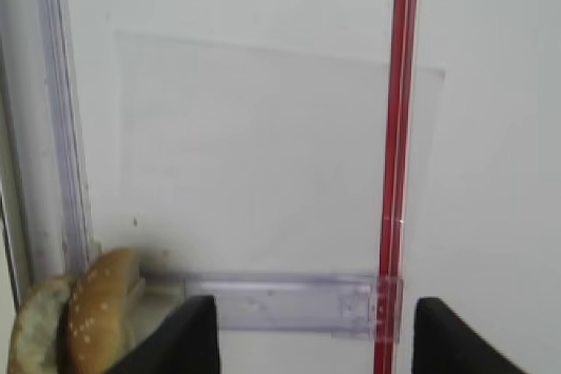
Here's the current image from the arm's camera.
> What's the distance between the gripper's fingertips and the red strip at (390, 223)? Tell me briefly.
The fingertips are 154 millimeters from the red strip at (390, 223).
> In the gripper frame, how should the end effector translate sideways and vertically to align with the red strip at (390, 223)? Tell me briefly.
Move 39 millimeters to the right and 38 millimeters down.
